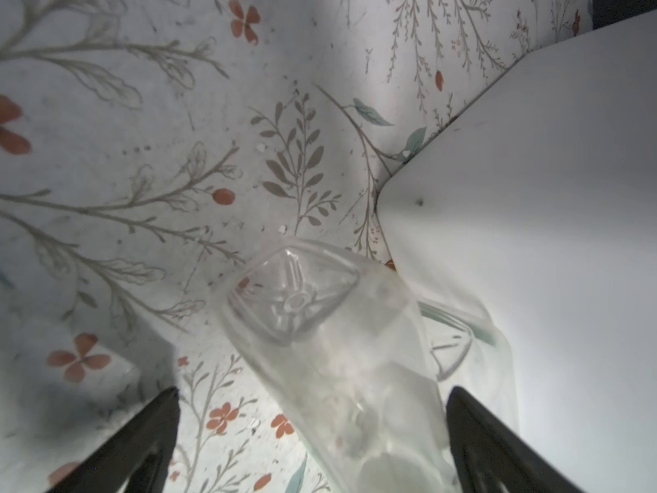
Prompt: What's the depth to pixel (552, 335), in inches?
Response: 5 inches

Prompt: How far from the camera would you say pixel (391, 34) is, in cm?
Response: 13 centimetres

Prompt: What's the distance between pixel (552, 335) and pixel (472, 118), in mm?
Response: 111 millimetres

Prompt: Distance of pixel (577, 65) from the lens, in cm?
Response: 16 centimetres

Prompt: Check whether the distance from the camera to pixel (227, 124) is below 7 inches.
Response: yes

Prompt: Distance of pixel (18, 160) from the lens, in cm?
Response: 6 centimetres

